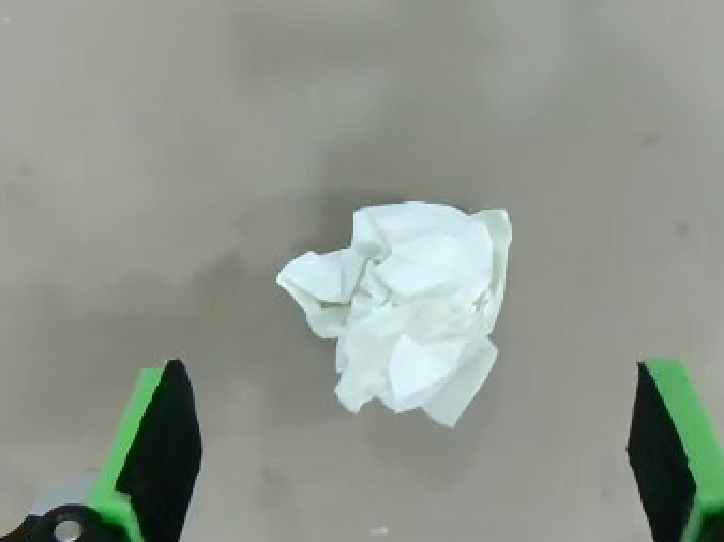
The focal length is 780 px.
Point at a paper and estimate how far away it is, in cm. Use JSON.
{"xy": [410, 296], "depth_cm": 14.8}
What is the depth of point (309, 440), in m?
0.194
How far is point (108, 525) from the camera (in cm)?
9.0
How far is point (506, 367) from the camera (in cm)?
19.2
